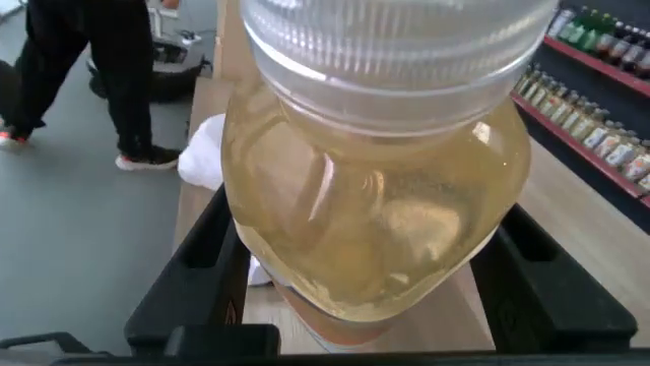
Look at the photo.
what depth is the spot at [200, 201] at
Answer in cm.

56.4

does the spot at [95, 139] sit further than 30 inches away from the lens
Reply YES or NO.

YES.

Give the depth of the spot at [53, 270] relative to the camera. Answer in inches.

43.9

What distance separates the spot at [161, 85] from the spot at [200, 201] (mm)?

1715

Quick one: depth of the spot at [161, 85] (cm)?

197.8

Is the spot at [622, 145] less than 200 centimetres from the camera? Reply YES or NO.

YES.

